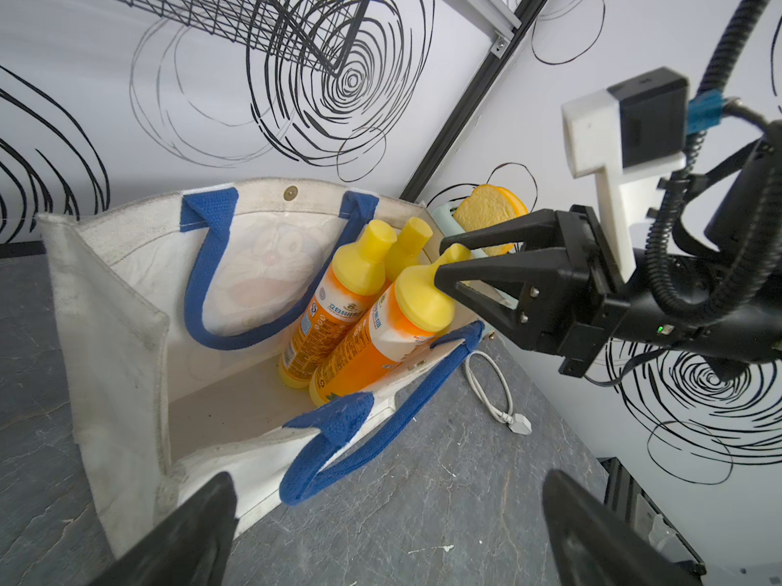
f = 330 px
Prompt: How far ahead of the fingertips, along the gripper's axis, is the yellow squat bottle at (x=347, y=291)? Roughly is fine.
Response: 21 centimeters.

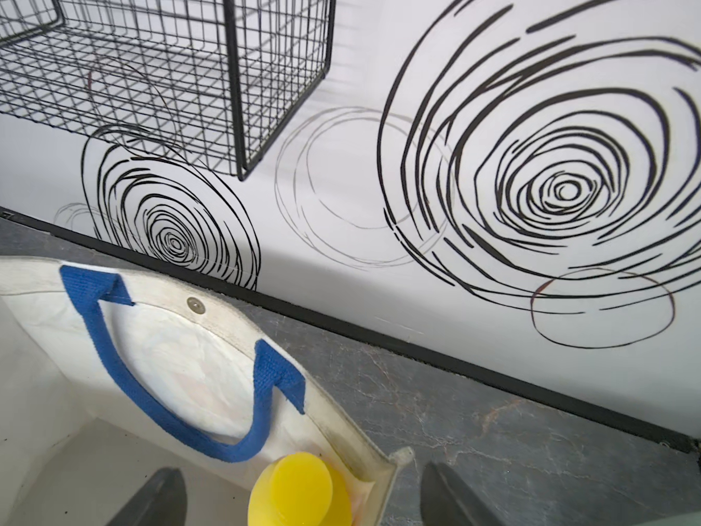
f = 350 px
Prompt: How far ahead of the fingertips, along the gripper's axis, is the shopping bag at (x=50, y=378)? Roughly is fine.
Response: 18 centimeters.

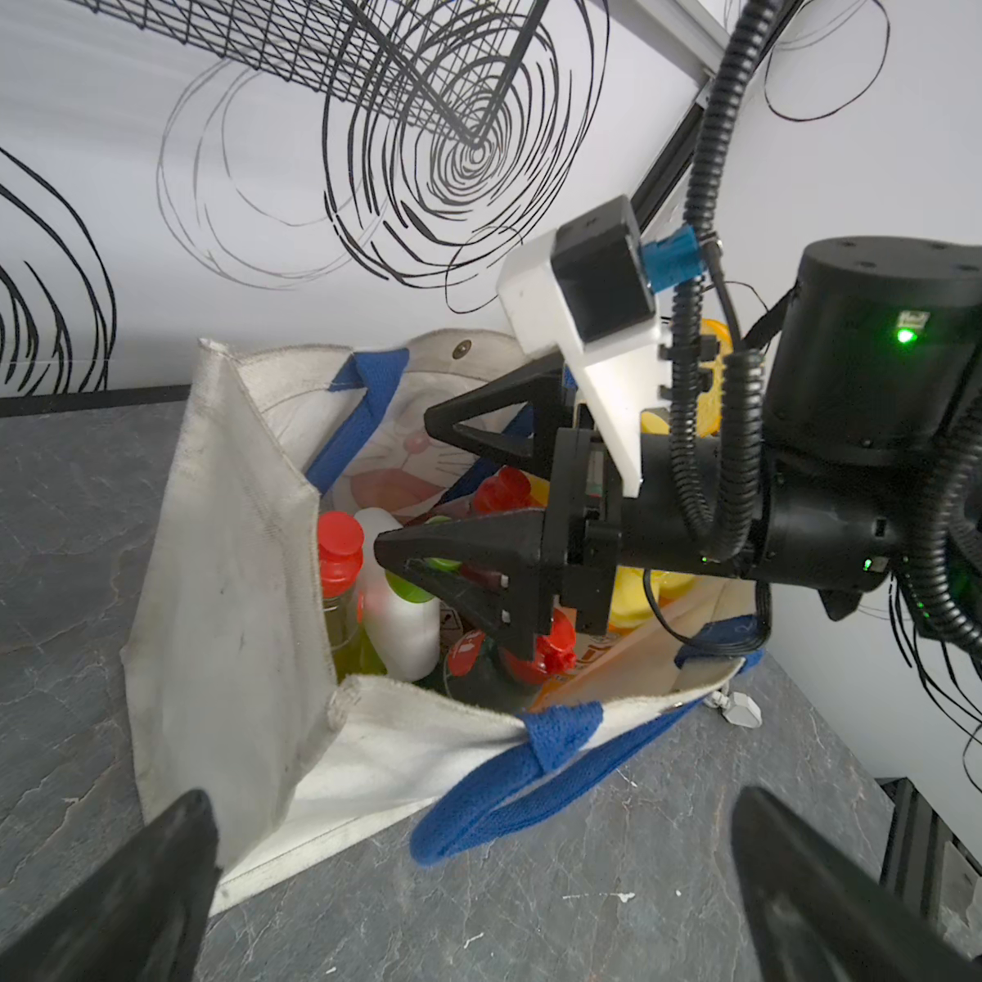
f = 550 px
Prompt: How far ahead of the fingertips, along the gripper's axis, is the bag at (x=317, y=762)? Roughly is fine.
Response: 5 centimeters.

